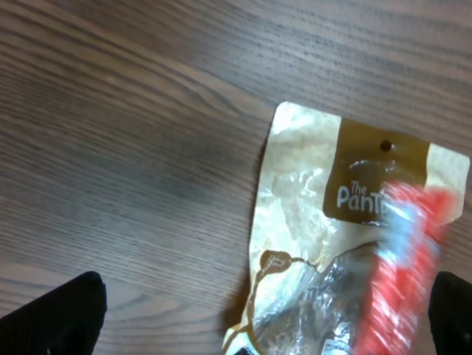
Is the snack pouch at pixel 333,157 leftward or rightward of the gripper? right
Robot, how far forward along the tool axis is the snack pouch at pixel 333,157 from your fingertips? around 12.8 cm
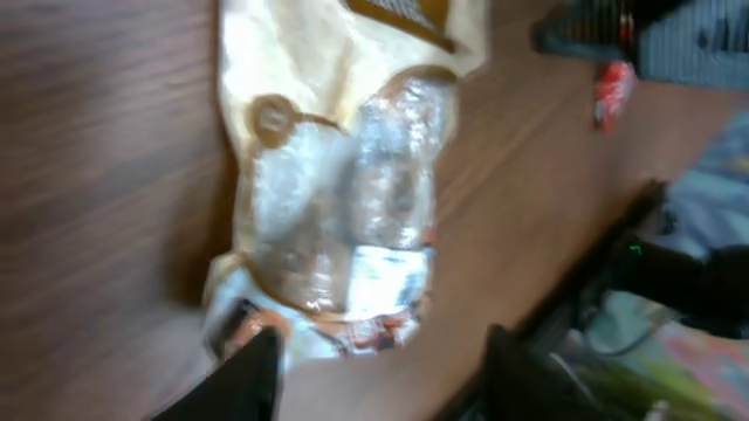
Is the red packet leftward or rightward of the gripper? right
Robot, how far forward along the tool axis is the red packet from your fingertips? around 29.6 cm
